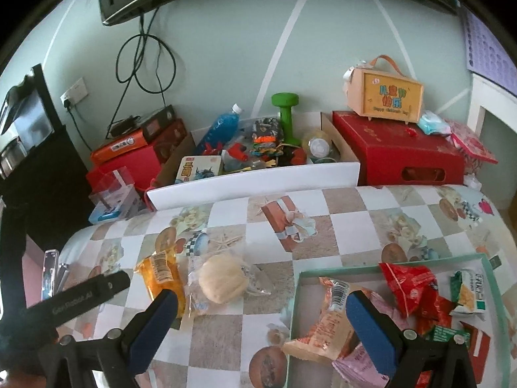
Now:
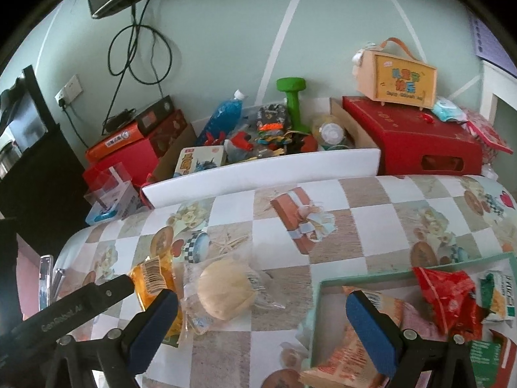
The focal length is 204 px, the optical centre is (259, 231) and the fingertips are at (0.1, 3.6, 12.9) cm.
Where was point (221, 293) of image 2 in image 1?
[219, 280]
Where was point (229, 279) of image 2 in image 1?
[226, 270]
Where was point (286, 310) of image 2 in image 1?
[272, 297]
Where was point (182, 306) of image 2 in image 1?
[186, 292]
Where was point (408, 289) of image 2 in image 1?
[378, 282]
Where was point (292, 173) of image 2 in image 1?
[282, 183]
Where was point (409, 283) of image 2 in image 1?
[378, 276]
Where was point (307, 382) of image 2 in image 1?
[288, 351]
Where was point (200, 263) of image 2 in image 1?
[203, 255]
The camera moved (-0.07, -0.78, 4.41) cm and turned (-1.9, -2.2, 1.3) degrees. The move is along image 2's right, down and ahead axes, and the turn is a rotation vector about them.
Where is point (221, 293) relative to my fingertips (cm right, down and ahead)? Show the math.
In image 1: (219, 280)
Lens distortion: small
Corrected for the turn = (219, 280) rotated by (1.9, 2.2, -1.3) degrees = (228, 273)
Parallax in y = 273 - 293 = -20 px
Pixels from centre = 273 - 231 = 42 px
Depth = (focal length · move down - pixels from centre · move ahead) / parallax = (204 · (-0.78) - 42 · 4.41) / (-20) = (-159.12 - 185.22) / (-20) = -344.34 / (-20) = 17.2 cm
Right of the camera ≈ -3.4 cm
Down from the camera ≈ 5.5 cm
Offset = (right, down, depth) - fingertips = (-3.4, 5.5, 17.2) - (0.1, 3.6, 12.9) = (-3.5, 1.9, 4.3) cm
If I closed now, would that point be between the fingertips? no
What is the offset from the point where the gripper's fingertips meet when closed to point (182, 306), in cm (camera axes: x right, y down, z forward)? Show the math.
In image 1: (186, 292)
Lens distortion: too large to triangulate
Depth ≈ 17.2 cm
Right of the camera ≈ -7.3 cm
Down from the camera ≈ 7.0 cm
Offset = (right, down, depth) - fingertips = (-7.3, 7.0, 17.2) - (0.1, 3.6, 12.9) = (-7.4, 3.4, 4.3) cm
If I closed now, would that point be between the fingertips? no
